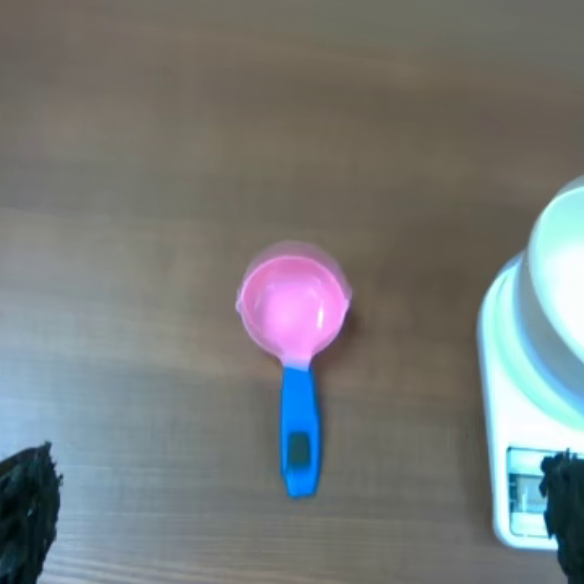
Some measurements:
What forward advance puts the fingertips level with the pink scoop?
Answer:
Approx. 0.287 meters
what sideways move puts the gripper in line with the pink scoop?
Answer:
Left by 0.016 meters
